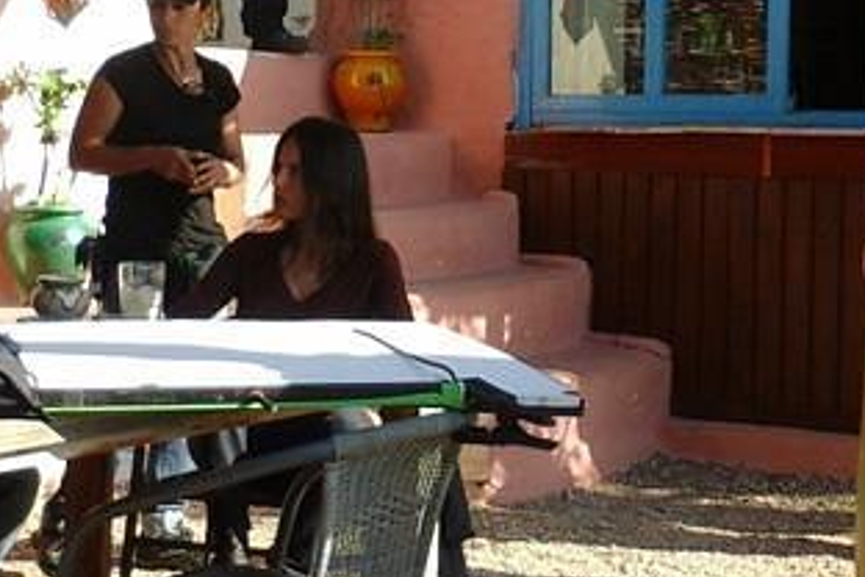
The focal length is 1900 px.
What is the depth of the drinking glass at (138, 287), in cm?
403.9
